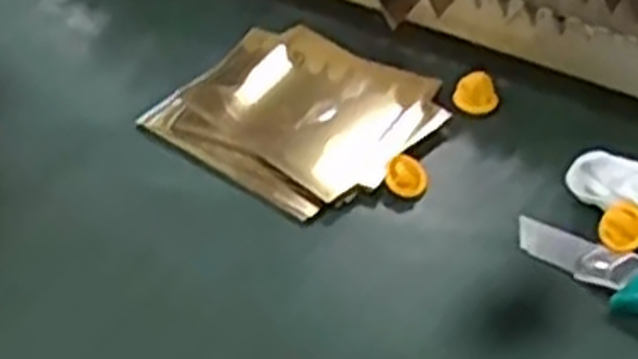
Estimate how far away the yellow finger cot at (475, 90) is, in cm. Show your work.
Endpoints: (451, 99), (499, 99)
Physical size ≈ 2.3 cm
Apparent size = 499 - 451 = 48 px
Focal length ≈ 1050 px
Distance = focal length * physical size / apparent size = 1050 * 2.3 / 48 = 50.3 cm
